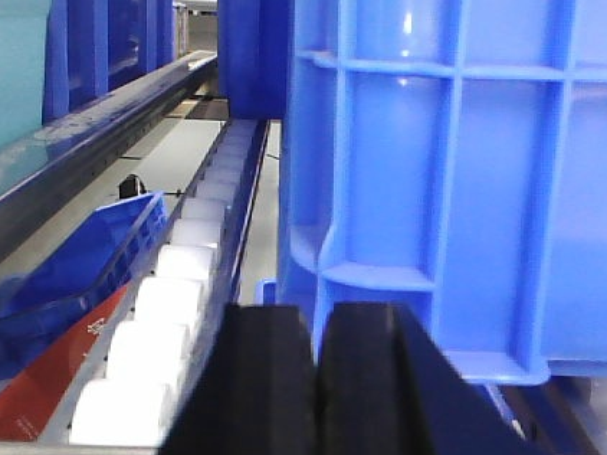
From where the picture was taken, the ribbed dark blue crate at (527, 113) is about 19.5 centimeters away.
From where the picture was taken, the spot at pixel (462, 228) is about 20.8 centimeters away.
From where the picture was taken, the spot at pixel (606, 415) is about 26.0 centimeters away.
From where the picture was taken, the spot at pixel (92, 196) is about 45.6 centimeters away.
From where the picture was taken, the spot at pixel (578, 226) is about 21.0 centimeters away.
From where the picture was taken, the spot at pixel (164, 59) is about 80.3 centimeters away.
